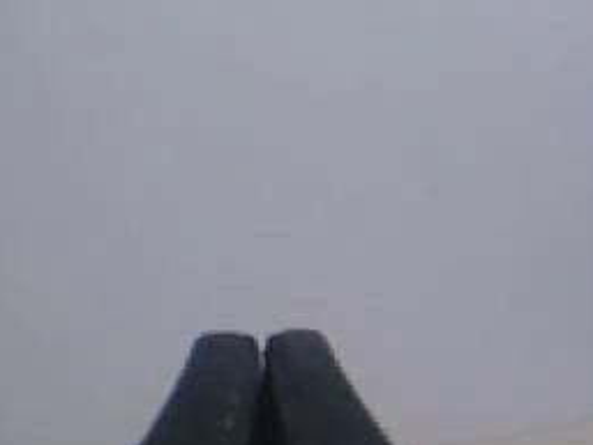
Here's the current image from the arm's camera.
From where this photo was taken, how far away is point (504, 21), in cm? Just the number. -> 67.9
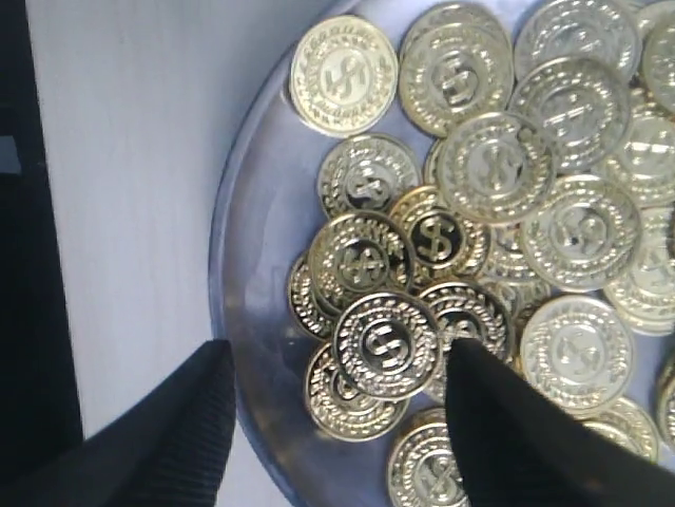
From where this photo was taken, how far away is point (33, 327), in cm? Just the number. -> 18.6
